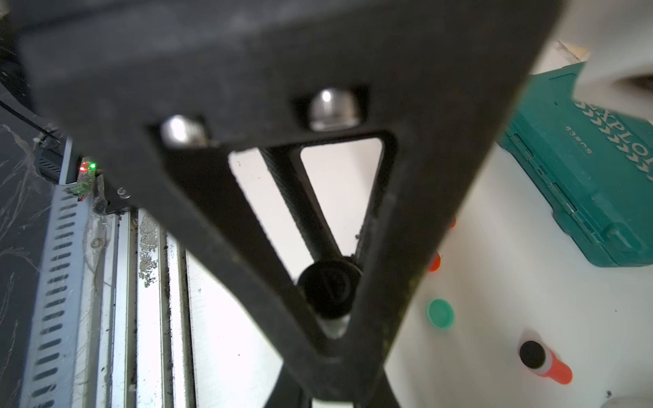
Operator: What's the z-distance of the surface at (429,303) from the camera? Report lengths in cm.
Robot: About 24.0 cm from the camera.
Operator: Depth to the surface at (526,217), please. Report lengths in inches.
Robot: Somewhere near 11.3 in.
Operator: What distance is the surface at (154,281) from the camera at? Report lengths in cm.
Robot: Depth: 23.8 cm.
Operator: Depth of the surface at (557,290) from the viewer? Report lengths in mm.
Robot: Somewhere near 253 mm.
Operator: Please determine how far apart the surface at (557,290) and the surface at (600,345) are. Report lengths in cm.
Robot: About 5.5 cm apart.
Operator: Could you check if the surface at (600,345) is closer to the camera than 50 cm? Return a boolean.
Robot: true
